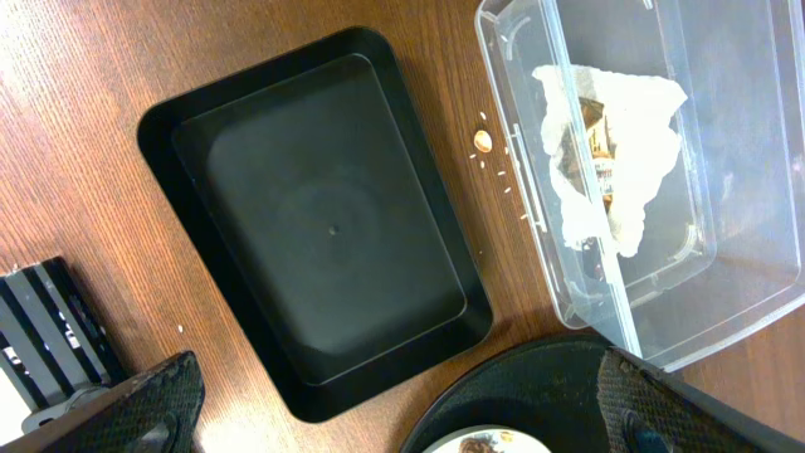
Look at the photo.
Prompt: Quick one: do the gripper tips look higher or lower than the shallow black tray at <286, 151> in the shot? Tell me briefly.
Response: In the shot, the gripper tips appear lower than the shallow black tray at <286, 151>.

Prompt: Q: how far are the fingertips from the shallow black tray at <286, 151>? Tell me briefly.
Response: 26.9 cm from the fingertips.

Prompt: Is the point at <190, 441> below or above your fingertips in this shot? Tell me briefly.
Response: The point at <190, 441> appears below the fingertips in the shot.

